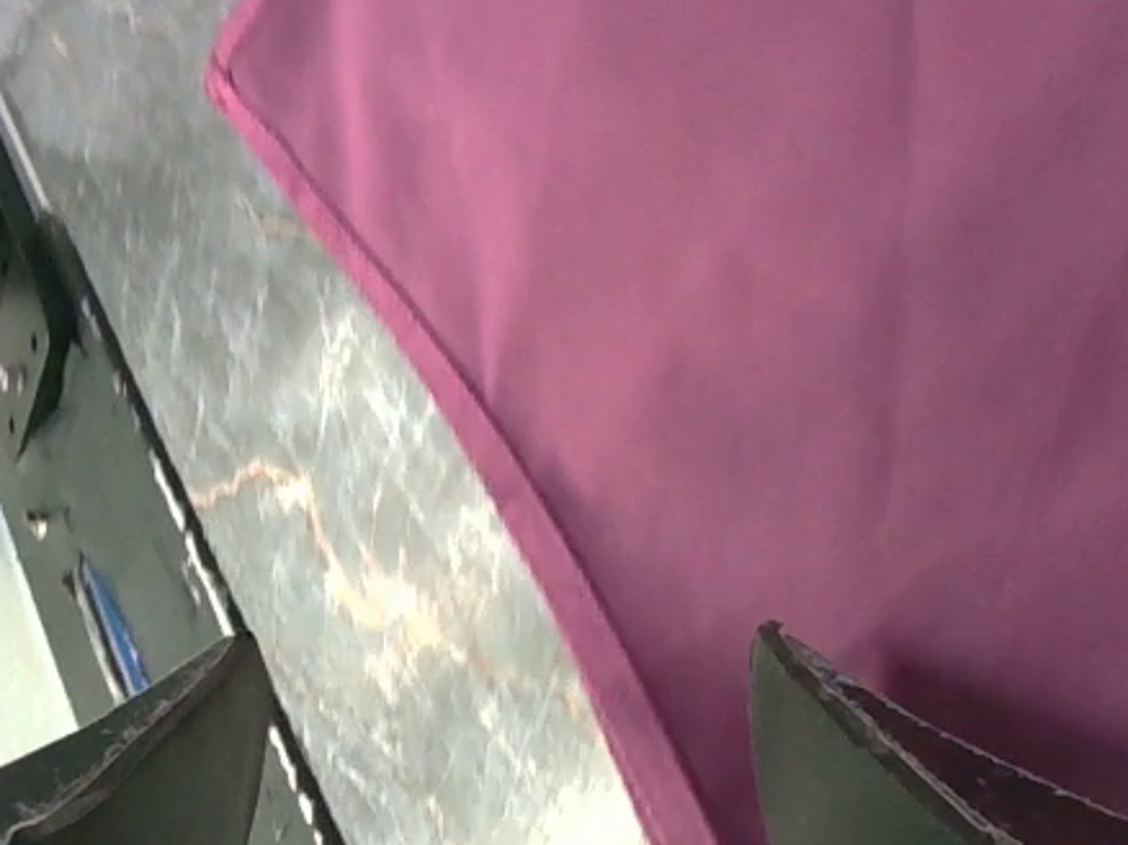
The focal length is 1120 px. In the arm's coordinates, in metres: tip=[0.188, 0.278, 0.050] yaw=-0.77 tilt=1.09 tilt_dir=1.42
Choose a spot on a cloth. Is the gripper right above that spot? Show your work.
Cloth: pixel (982, 269)
Going straight down, the gripper lands at: (708, 622)
Error right in the picture ~ 0.044 m
Error up in the picture ~ 0.051 m
Picture right, in the arm's axes = (cos(yaw), sin(yaw)) = (cos(-0.77), sin(-0.77)) = (0.718, -0.696)
Picture up, in the arm's axes = (-sin(yaw), cos(yaw)) = (0.696, 0.718)
Move = error right * picture right + error up * picture up = 0.044 * (0.718, -0.696) + 0.051 * (0.696, 0.718) = (0.067, 0.006) m
Goal = tip + move = (0.188, 0.278) + (0.067, 0.006) = (0.255, 0.284) m
Distance to move = sqrt(0.067**2 + 0.006**2) = 0.067 m
Lined up (within 0.02 m)? 0.067 >= 0.02, so no
